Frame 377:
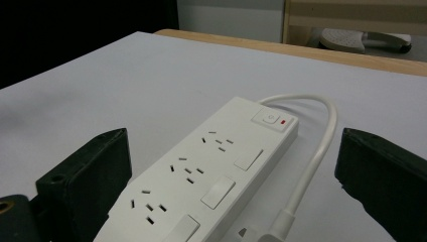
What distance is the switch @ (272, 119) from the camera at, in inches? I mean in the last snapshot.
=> Approx. 9.1 inches.
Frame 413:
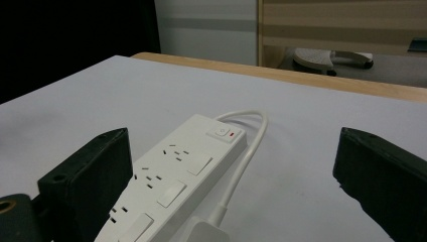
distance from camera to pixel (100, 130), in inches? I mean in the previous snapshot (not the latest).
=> Approx. 11.6 inches.
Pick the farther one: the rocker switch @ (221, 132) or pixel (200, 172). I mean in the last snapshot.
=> The rocker switch @ (221, 132).
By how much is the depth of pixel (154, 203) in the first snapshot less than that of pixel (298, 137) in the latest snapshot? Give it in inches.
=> 4.6 inches.
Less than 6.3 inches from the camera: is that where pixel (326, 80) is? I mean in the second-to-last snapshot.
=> Nope.
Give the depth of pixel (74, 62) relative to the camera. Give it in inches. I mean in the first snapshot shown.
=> Approx. 19.5 inches.
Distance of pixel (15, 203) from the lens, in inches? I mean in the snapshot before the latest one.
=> Approx. 2.2 inches.
